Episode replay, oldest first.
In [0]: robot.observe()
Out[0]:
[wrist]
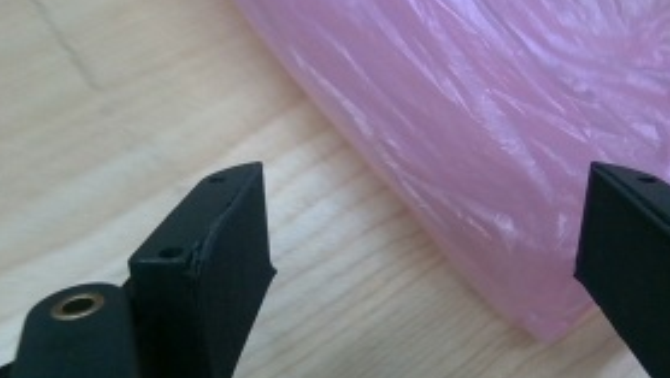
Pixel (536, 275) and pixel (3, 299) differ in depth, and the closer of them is pixel (536, 275).
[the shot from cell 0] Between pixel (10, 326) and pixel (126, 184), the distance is five centimetres.
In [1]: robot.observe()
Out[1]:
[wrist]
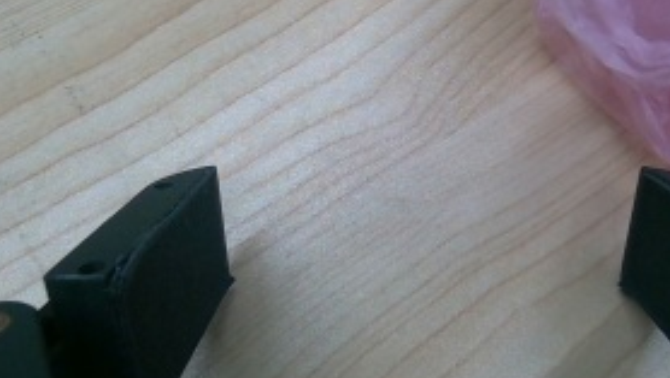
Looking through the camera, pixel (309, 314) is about ten centimetres away.
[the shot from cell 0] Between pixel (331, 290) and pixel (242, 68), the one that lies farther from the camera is pixel (242, 68).
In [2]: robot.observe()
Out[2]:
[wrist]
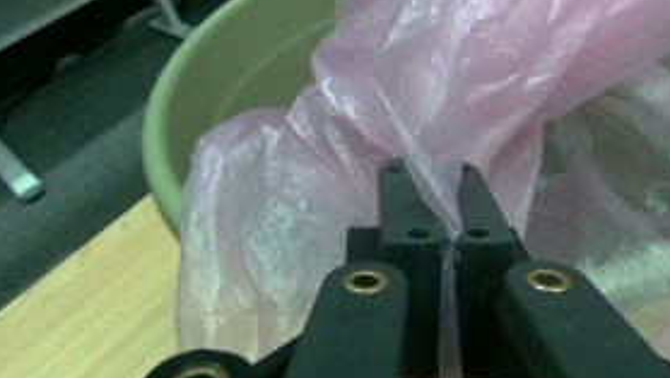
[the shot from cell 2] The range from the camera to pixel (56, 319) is thirty-nine centimetres.
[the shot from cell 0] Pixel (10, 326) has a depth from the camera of fourteen centimetres.
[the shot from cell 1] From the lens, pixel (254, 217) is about eleven centimetres away.
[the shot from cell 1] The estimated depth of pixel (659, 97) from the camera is ten centimetres.
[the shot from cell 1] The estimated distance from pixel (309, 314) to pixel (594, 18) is nine centimetres.
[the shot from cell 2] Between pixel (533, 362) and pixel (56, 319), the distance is forty-one centimetres.
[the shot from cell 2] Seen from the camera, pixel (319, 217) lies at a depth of thirteen centimetres.
